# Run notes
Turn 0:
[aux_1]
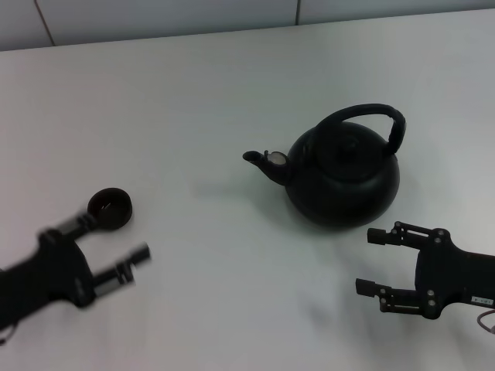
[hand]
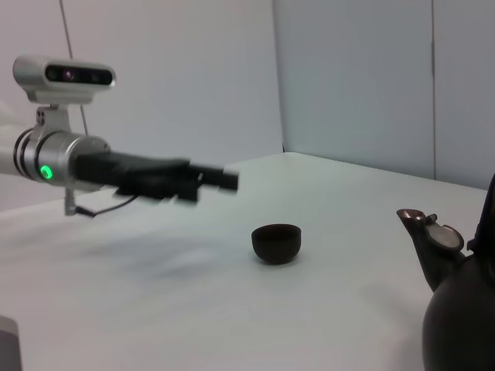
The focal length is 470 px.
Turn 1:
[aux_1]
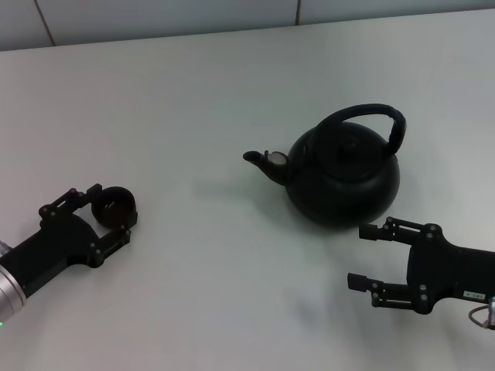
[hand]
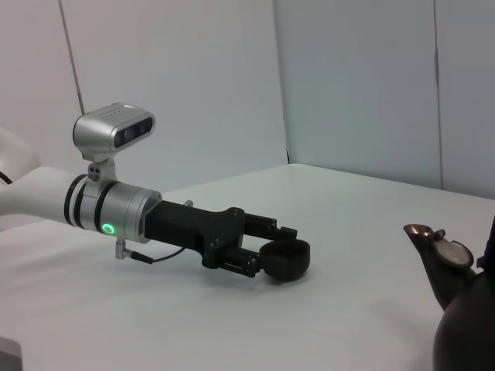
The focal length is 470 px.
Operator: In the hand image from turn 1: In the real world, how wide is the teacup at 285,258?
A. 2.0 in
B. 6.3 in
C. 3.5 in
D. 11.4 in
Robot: A
